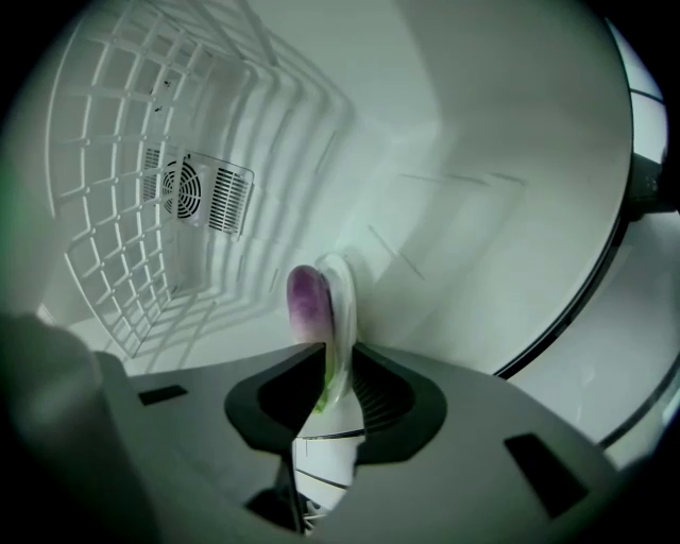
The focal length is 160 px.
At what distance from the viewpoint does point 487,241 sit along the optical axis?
0.062m

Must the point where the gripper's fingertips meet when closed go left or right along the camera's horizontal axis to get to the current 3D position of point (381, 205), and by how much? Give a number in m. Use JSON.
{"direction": "right", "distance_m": 0.053}

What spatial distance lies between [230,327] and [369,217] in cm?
27.7

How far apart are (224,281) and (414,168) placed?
0.325 meters

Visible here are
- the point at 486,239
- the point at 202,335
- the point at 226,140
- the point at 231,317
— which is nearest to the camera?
the point at 486,239

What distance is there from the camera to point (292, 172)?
177 mm

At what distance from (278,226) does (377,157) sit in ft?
0.522

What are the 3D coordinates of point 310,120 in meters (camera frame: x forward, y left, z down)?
(0.143, 0.032, -0.169)

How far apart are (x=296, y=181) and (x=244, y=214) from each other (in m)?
0.086

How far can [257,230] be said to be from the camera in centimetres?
21.4

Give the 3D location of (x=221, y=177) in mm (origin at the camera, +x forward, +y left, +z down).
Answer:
(164, 152, -118)

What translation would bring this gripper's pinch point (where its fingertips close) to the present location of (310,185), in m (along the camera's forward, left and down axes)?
(0.082, 0.029, -0.159)

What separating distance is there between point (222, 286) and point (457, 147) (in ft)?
1.208

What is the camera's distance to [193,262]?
0.223 meters

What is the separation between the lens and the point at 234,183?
0.172 meters

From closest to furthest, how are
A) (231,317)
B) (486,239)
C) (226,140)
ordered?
1. (486,239)
2. (226,140)
3. (231,317)

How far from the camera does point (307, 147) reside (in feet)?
0.530

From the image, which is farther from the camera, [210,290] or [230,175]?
[210,290]

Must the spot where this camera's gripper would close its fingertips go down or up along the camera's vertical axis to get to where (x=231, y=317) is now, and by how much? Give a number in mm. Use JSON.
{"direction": "down", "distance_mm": 33}

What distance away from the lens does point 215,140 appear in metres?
0.136

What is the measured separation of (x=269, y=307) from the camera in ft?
0.961

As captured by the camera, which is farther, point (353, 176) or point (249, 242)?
point (249, 242)

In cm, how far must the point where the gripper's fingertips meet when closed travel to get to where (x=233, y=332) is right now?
21.7

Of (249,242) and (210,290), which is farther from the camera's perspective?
(210,290)

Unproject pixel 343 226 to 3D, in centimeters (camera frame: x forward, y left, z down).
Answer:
(22.1, -0.7, -5.9)

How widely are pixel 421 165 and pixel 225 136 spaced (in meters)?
0.222

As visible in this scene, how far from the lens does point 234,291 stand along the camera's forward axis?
0.876ft
